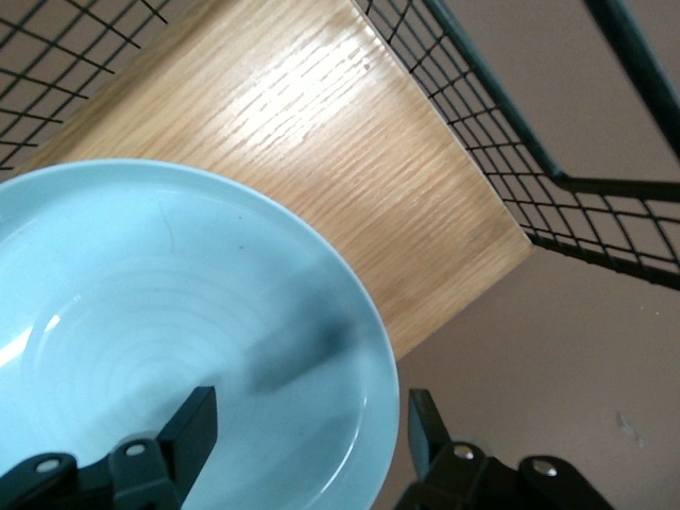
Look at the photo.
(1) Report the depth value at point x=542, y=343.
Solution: roughly 35.3 centimeters
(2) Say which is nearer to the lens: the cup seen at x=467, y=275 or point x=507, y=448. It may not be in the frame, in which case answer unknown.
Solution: unknown
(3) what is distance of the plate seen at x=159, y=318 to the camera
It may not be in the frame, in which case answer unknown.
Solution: roughly 15.7 centimeters
